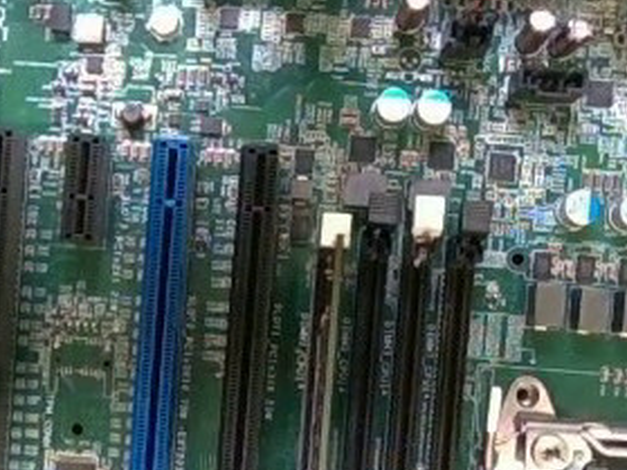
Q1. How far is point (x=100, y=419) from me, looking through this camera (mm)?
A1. approx. 208mm

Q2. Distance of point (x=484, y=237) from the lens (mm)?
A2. approx. 199mm

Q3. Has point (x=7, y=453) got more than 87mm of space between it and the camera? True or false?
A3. true

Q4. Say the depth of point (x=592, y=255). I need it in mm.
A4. approx. 216mm

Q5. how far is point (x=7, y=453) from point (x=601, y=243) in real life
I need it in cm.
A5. approx. 15.1cm

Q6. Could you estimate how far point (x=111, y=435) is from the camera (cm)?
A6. approx. 20.7cm

